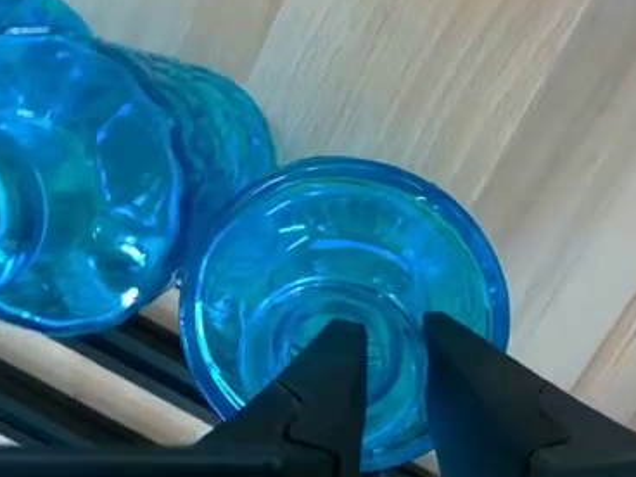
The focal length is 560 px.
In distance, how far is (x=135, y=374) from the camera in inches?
9.58

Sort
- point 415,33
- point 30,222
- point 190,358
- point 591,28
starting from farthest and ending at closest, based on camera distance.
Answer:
point 591,28 > point 415,33 > point 190,358 > point 30,222

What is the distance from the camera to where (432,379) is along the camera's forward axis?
0.091 m

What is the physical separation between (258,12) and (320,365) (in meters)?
0.135

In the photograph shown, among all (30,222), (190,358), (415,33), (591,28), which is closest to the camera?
(30,222)

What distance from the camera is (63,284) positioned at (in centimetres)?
10.7

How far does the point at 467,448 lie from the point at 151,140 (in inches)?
3.07

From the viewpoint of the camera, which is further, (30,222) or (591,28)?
(591,28)

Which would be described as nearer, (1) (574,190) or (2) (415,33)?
(2) (415,33)

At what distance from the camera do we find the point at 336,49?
17.9 centimetres

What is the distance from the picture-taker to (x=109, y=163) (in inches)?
4.19

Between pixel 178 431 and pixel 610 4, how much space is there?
0.829 ft

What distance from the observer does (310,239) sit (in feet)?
0.369

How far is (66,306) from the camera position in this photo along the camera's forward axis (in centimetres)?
11.0

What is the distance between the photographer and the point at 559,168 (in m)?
0.217

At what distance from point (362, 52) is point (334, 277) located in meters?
0.095

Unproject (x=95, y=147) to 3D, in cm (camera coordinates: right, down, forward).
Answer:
(-4.1, -1.7, 10.6)

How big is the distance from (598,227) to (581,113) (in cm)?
4.6

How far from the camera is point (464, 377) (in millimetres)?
76

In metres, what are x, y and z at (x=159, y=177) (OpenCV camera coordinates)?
(-0.030, -0.012, 0.109)

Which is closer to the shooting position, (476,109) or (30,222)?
(30,222)

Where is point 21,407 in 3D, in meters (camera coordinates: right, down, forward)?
(-0.130, 0.074, 0.251)

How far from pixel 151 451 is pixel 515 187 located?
0.209m
